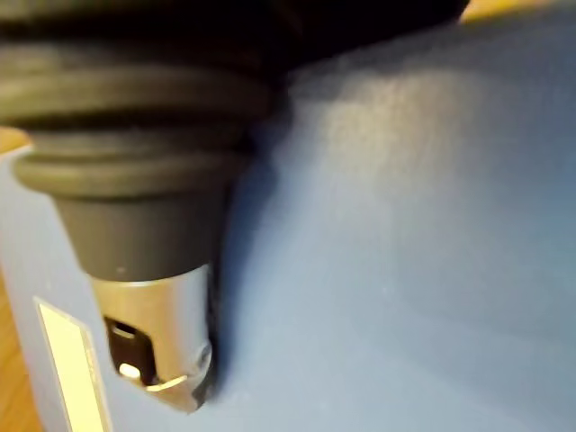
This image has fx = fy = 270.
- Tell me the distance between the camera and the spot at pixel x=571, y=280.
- 0.085 m
